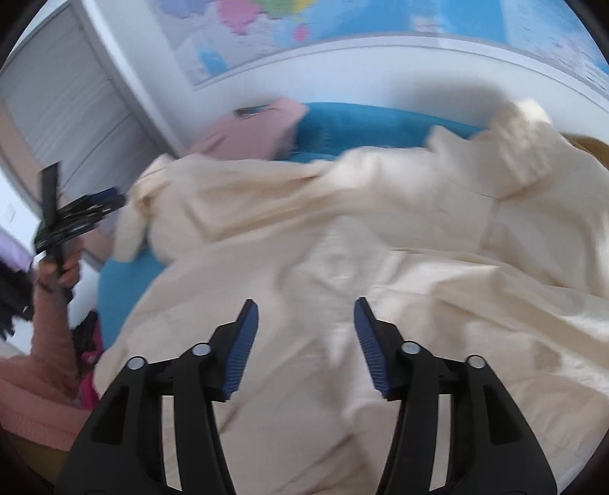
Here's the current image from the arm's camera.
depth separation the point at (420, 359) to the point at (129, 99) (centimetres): 78.1
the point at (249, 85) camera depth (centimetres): 41.3
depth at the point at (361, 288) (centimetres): 17.3
